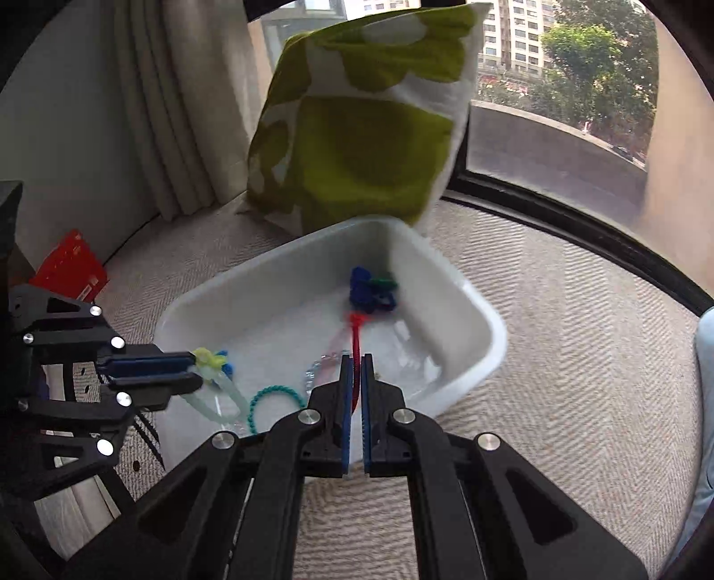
Prompt: How big is the depth gap between the point at (254, 209) and the point at (152, 362)? (Unit: millimetres) Tell me briefly.
Response: 331 mm.

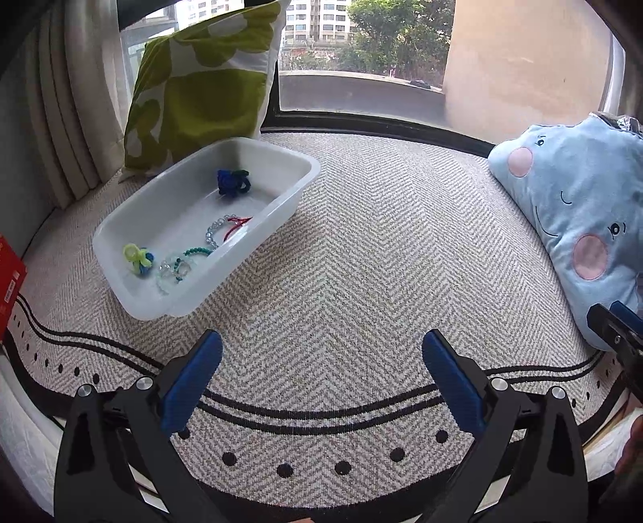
Prompt: How big is the depth gap between the point at (478, 349) and the point at (289, 443)? (Unit: millimetres) Tell me briefly.
Response: 52 mm.

